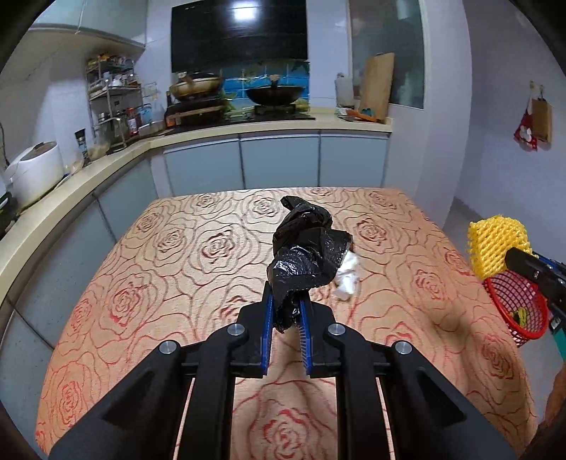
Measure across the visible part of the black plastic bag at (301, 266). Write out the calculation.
Actual size ≈ 3.1 cm
Edges: (273, 261), (335, 274)
Size in pixels = √((335 - 273)² + (274 - 261)²) = 63 px
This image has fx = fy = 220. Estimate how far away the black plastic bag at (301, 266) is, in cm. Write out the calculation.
Depth = focal length × actual size / size in pixels = 220 × 3.1 / 63 = 10.8 cm
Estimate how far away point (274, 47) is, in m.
0.97
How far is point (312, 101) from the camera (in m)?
1.29
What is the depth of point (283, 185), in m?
1.03
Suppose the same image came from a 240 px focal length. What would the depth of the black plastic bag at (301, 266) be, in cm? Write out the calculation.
Depth = focal length × actual size / size in pixels = 240 × 3.1 / 63 = 11.8 cm
